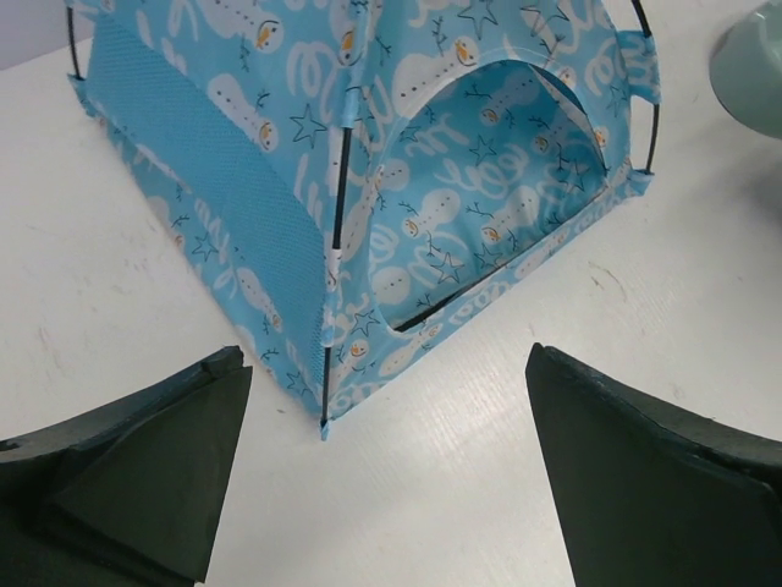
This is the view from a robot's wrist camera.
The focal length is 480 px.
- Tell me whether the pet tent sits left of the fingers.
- Yes
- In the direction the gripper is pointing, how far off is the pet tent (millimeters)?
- 130 mm
